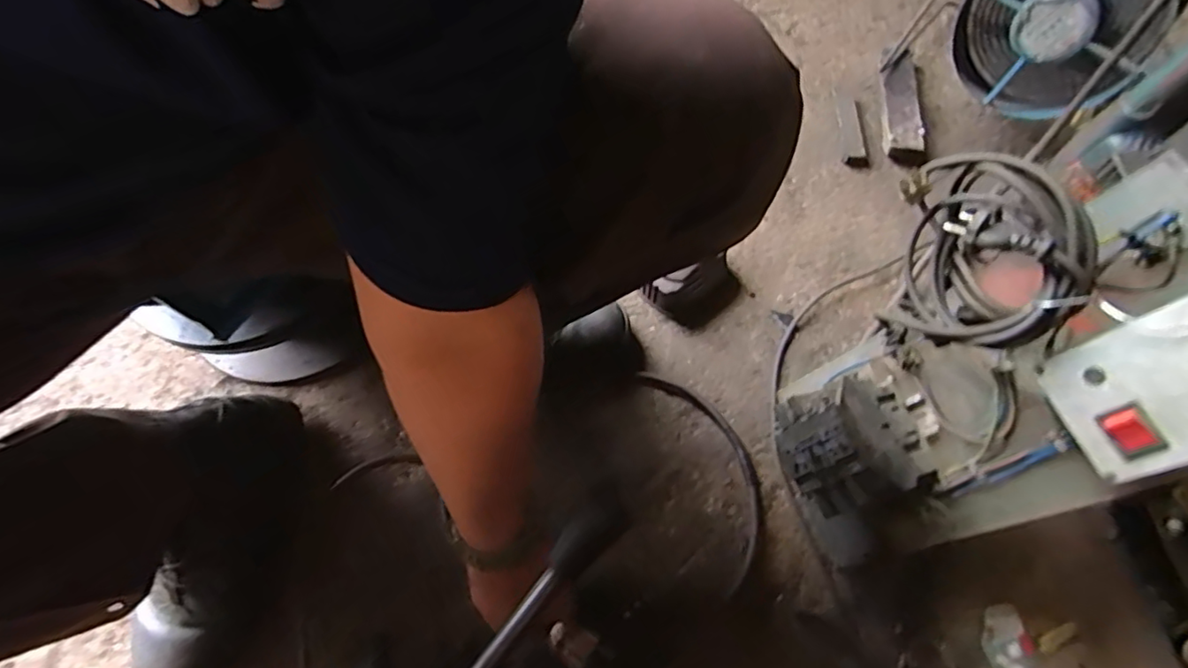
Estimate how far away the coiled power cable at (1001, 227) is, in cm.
46.3
